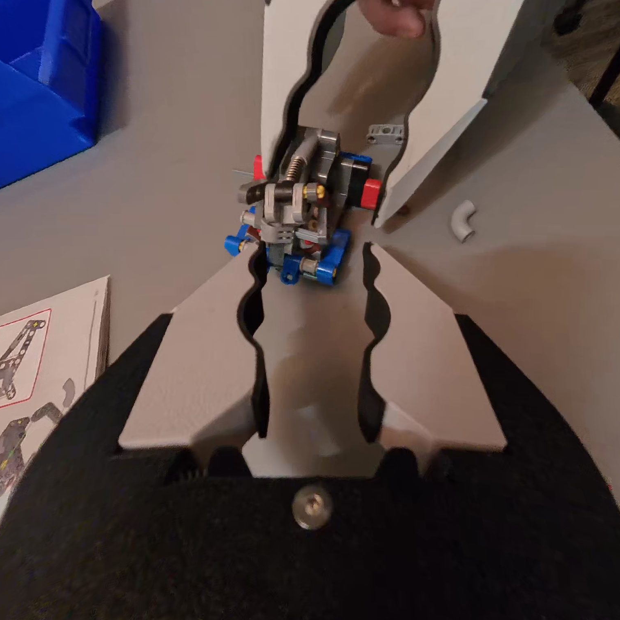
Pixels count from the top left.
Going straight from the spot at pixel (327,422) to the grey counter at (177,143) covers 22.0 cm.
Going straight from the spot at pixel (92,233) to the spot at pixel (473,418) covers 26.1 cm.
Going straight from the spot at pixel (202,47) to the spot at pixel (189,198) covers 15.3 cm.
